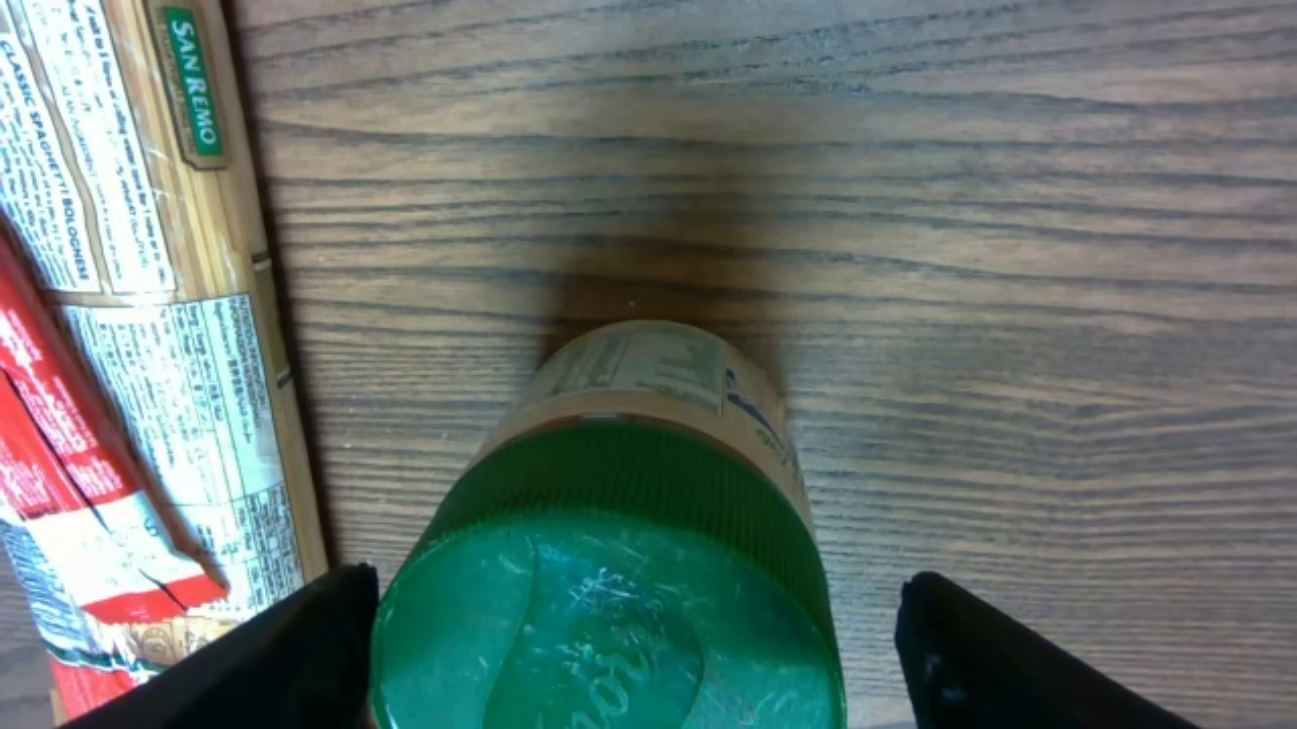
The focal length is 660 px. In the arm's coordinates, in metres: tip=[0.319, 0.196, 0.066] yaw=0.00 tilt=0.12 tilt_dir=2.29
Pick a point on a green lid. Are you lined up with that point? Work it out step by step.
Green lid: pixel (604, 604)
Spot straight below the gripper: (641, 602)
Gap right in the image ~ -0.003 m
Gap up in the image ~ 0.009 m
Image right, in the arm's axes = (cos(yaw), sin(yaw)) = (cos(0.00), sin(0.00)) = (1.000, 0.000)
Image up, in the arm's axes = (-sin(yaw), cos(yaw)) = (0.000, 1.000)
Move = gap right * image right + gap up * image up = -0.003 * (1.000, 0.000) + 0.009 * (0.000, 1.000) = (-0.003, 0.009) m
Goal = tip + move = (0.319, 0.196) + (-0.003, 0.009) = (0.316, 0.205) m
Length of the move = sqrt((-0.003)**2 + 0.009**2) = 0.009 m
Lined up (within 0.02 m)? 0.009 < 0.02, so yes
